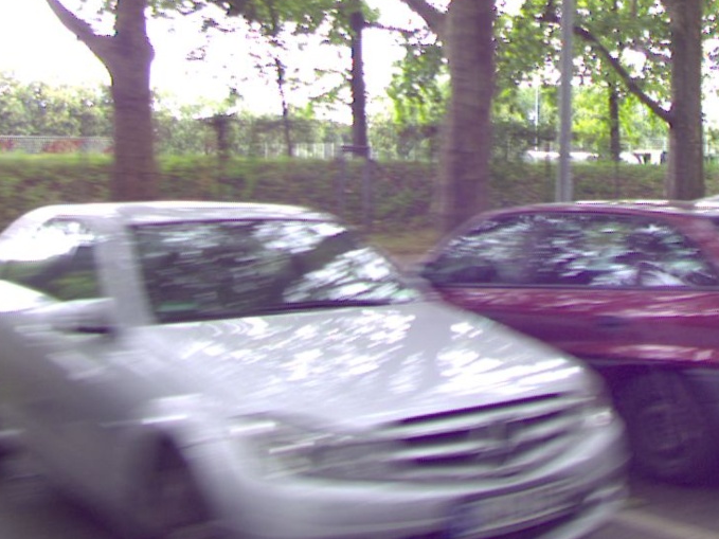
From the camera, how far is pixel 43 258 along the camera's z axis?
5.31 meters

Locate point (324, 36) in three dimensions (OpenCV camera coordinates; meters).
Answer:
(-0.92, -5.98, 27.64)

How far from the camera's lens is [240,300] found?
578 cm

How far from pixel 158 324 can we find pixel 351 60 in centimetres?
2707

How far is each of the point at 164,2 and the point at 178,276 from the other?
793 inches

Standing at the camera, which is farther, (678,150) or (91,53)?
(678,150)

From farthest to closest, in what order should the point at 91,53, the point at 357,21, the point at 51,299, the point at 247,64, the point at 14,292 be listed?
1. the point at 357,21
2. the point at 247,64
3. the point at 91,53
4. the point at 14,292
5. the point at 51,299

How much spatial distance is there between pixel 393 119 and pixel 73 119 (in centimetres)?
635

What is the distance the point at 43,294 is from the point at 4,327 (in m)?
0.36

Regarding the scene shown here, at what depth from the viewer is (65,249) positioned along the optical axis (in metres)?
5.15

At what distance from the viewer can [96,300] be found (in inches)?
173

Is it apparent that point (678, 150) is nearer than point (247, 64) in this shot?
Yes

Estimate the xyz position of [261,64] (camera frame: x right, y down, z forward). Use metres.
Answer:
(-2.54, -5.14, 27.07)

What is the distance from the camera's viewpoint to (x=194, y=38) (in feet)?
89.8

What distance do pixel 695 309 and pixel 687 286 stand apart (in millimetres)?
124

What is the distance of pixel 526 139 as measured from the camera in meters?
22.2

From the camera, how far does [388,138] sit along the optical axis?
20.0m

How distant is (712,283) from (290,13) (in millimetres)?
25645

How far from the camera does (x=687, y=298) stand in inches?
206

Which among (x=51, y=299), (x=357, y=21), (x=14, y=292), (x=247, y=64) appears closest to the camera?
(x=51, y=299)

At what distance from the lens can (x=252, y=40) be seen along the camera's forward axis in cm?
2795

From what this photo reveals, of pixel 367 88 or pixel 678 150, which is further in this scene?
pixel 367 88

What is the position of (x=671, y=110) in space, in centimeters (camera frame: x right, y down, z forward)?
(721, -351, 2369)
